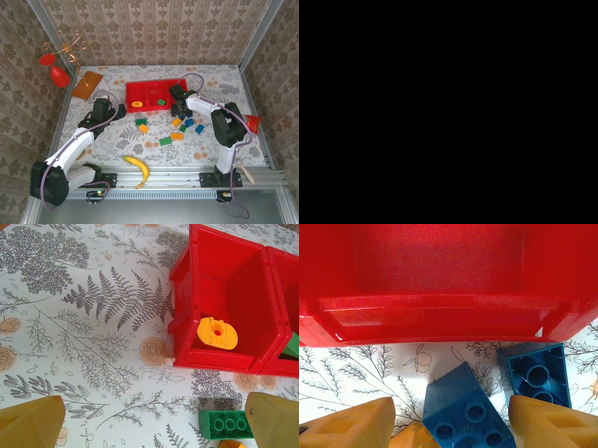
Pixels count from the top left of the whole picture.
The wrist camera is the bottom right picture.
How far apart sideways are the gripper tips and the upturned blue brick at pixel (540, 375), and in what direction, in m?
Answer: Around 0.050 metres right.
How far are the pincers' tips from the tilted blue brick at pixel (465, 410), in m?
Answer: Roughly 0.015 metres.
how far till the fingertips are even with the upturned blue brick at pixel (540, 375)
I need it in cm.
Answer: 1.4 centimetres forward.
